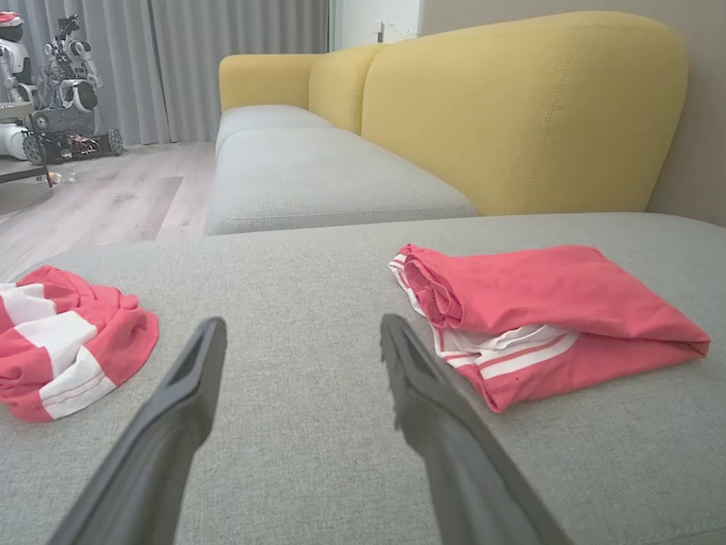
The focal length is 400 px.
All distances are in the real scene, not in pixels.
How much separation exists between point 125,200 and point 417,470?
2112mm

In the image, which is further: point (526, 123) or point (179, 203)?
point (179, 203)

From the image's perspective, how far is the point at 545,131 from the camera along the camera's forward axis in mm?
782

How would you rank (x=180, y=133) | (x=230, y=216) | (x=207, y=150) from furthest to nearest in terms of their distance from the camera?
(x=180, y=133), (x=207, y=150), (x=230, y=216)

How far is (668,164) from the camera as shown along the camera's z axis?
0.881 meters

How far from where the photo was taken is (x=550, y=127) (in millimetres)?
777

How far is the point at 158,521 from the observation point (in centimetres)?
5.6

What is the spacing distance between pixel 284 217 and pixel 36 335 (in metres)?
0.516

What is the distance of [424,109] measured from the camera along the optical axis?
3.893ft

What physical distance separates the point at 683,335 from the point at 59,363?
463 millimetres

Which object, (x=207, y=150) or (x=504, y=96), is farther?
(x=207, y=150)

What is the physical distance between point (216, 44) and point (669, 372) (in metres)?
3.857

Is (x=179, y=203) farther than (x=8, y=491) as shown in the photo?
Yes

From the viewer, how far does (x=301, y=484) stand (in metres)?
0.227

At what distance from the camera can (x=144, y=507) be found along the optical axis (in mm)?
54

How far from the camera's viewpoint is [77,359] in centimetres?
24.7

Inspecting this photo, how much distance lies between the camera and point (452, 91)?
3.416 ft

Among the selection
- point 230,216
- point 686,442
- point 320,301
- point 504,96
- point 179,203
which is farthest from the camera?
point 179,203

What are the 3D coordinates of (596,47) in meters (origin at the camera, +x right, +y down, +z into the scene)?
(0.388, -0.377, 0.737)

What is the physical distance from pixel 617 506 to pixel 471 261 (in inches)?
8.27

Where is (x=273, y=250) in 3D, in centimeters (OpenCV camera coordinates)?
(-11.1, -2.8, 48.5)

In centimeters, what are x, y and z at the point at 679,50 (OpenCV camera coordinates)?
(55.8, -39.3, 78.5)

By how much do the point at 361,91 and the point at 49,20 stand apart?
2.936 m
